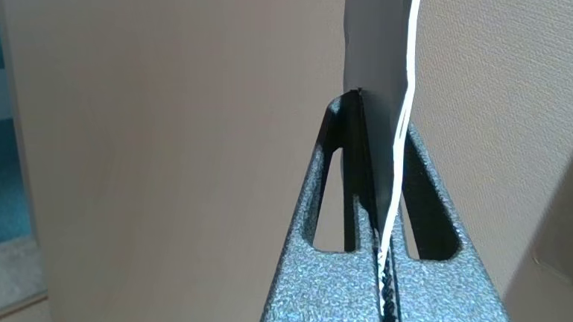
What depth does the camera see the point at <448, 81> at? [cm] Tell me briefly. 24.6 cm or so.
what depth is the point at <503, 218> at
[cm] Tell me briefly. Close to 24.4 cm.
need distance the point at <515, 297> to the point at <80, 225>
[cm] Answer in a sentence. It comes to 71.1 cm.
distance the point at <163, 41> and the point at <111, 37>
[cm] Tell me briefly. About 11.4 cm apart.
The point at <262, 241> is how far from the camera? [cm] Tell me briefly. 41.8 cm from the camera.
I'd like to know which is nearer the camera: the point at <80, 225> or the point at <111, 37>. Answer in a sentence. The point at <111, 37> is nearer the lens.
From the camera, how far is the point at <515, 297>? [cm] Answer in a sentence. The point at <515, 297> sits about 25.2 cm away.
What's the distance from my viewpoint to the point at <163, 41>? [cm] Tell me briefly. Close to 45.0 cm.
